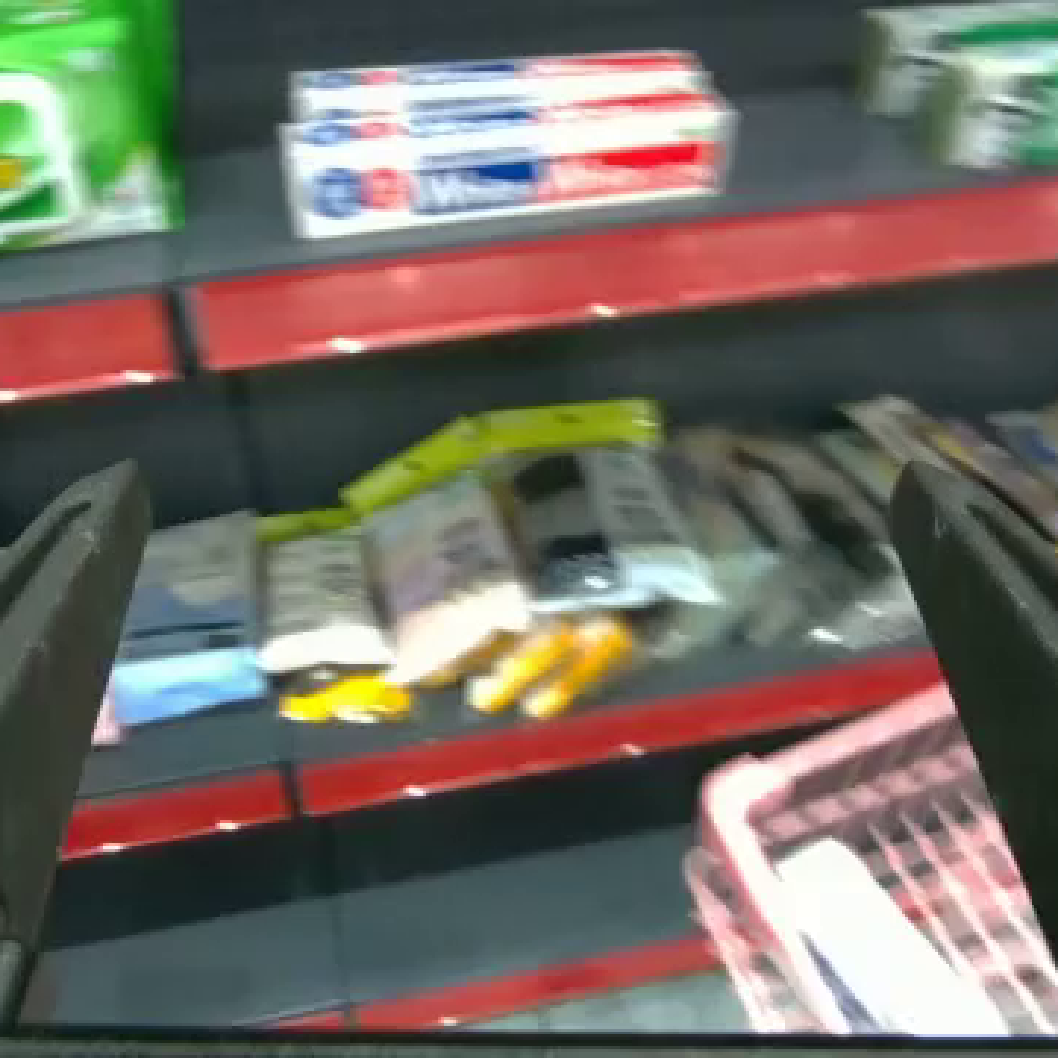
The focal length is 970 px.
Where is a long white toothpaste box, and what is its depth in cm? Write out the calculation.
Location: (433, 166)
Edges: (288, 182), (730, 139)
Apparent span = sqrt((730 - 288)^2 + (182 - 139)^2) = 444 px
Actual span: about 22.4 cm
Distance = focal length * actual span / apparent span = 970 * 22.4 / 444 = 48.9 cm
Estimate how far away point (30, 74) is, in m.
0.428
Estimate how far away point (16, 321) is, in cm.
45.7
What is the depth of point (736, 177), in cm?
51.7
